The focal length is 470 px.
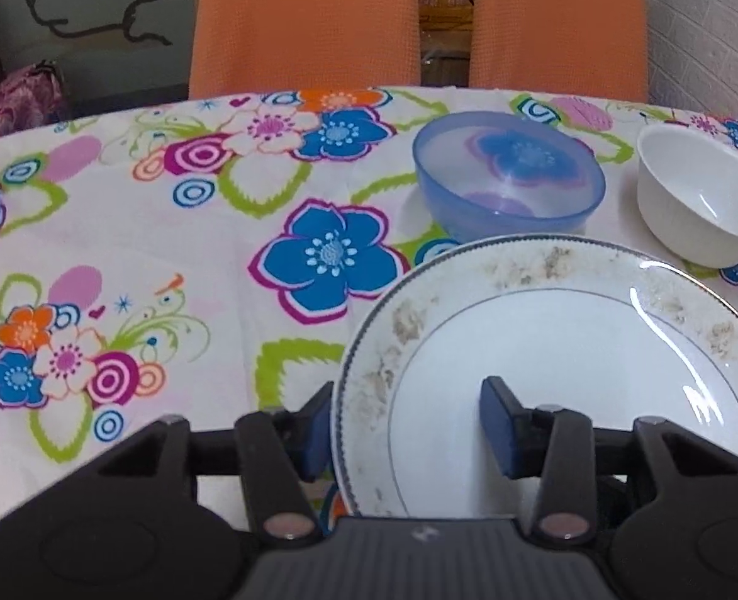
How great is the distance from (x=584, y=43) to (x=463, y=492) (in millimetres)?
840

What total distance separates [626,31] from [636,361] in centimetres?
82.5

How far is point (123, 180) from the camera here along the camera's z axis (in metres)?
0.273

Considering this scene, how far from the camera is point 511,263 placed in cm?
18.1

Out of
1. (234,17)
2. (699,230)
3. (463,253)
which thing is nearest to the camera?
(463,253)

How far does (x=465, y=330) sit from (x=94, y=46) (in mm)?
1437

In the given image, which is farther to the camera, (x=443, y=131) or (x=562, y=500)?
(x=443, y=131)

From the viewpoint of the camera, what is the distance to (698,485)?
59mm

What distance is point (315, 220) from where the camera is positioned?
0.250 m

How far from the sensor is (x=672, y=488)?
0.061 m

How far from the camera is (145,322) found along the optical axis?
0.207 metres

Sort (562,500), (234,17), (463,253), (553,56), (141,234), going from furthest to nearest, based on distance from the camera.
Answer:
(553,56)
(234,17)
(141,234)
(463,253)
(562,500)

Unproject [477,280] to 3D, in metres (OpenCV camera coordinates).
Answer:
(0.042, -0.007, 0.179)

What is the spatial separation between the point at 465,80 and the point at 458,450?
0.977m

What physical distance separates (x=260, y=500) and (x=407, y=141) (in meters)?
0.270

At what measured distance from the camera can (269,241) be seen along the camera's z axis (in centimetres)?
24.0

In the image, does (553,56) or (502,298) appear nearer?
(502,298)

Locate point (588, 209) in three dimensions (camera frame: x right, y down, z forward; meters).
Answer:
(0.100, -0.041, 0.196)

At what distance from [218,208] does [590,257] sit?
198 mm

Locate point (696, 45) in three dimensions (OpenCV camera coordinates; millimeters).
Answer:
(665, -531, 690)

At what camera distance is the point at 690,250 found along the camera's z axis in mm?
221

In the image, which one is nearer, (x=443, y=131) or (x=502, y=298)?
(x=502, y=298)

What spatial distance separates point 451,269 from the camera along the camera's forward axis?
0.176 meters
